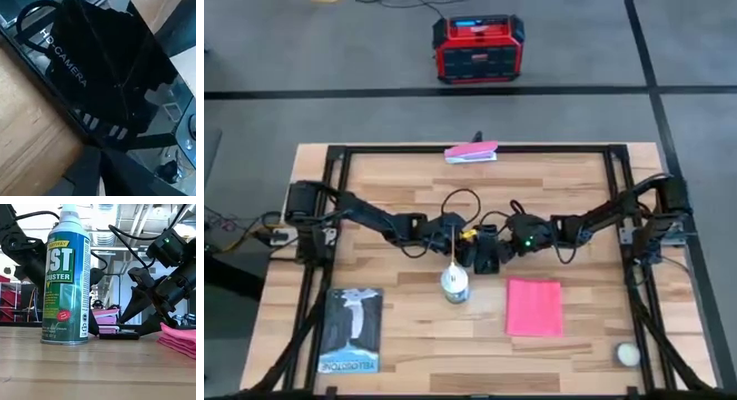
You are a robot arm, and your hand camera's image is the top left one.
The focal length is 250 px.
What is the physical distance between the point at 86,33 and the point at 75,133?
0.04 m

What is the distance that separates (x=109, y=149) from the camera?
3.85 inches

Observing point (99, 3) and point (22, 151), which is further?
point (99, 3)

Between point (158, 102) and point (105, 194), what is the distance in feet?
0.18

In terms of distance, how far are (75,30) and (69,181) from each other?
6.8 centimetres

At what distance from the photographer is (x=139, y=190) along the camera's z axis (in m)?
0.07

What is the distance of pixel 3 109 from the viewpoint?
0.302ft

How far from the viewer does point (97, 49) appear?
11.4 cm

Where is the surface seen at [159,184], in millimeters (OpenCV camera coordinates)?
(17, 24, 70)

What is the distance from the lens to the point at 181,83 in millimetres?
142

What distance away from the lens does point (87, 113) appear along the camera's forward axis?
106 mm

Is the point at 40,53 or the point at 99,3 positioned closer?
the point at 40,53

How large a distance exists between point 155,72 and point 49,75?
0.191 ft

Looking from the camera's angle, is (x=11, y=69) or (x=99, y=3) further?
(x=99, y=3)

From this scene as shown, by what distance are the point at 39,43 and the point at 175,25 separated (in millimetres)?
80

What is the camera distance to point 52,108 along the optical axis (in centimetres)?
10.5

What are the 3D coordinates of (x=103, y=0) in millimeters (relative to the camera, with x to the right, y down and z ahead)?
(2, -46, 122)

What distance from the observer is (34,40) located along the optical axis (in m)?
0.10

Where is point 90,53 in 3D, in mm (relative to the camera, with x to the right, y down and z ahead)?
(-4, -19, 112)

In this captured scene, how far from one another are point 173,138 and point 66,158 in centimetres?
5.9

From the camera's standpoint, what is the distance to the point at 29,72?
0.10 m
